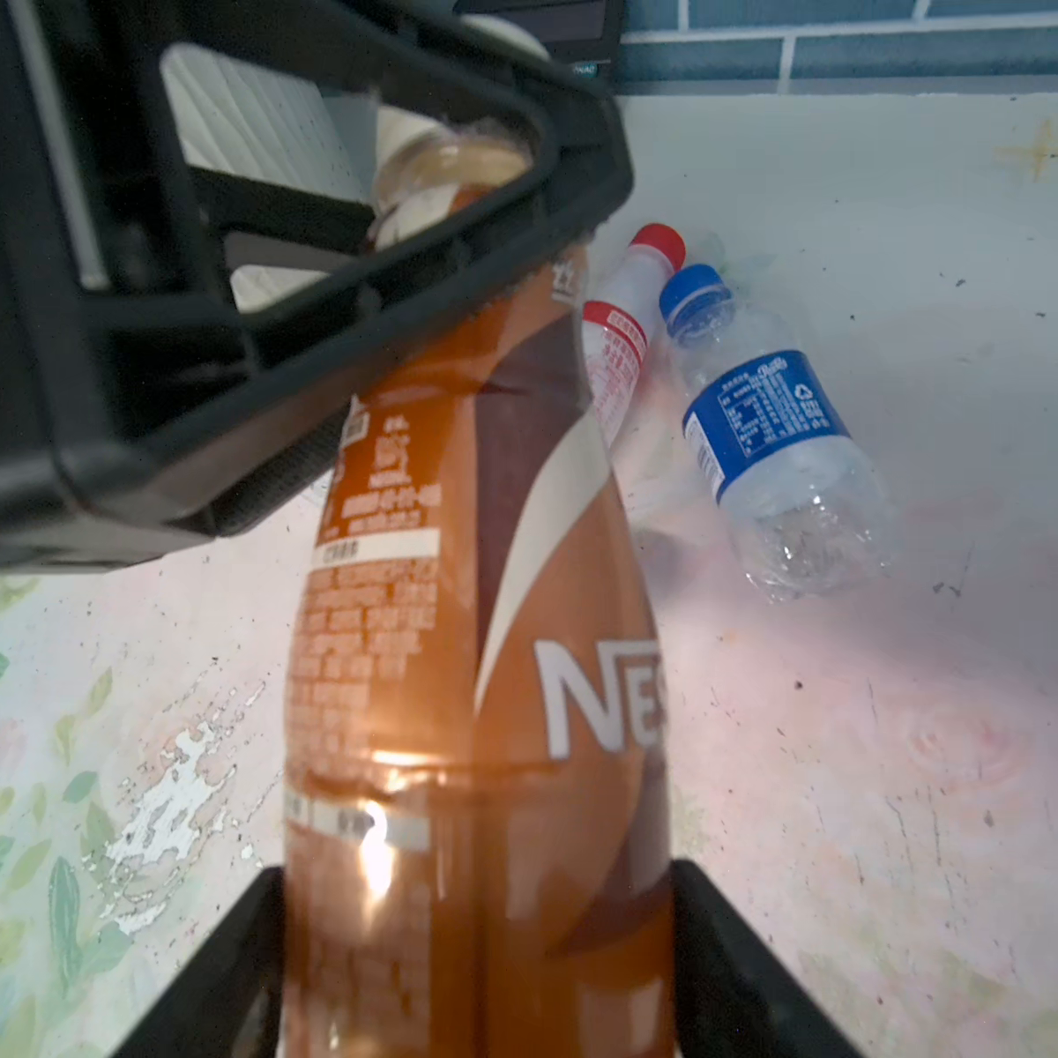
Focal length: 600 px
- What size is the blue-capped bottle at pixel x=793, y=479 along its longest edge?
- My estimate is 0.156 meters.
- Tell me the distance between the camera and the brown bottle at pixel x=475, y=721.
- Roughly 0.065 meters.
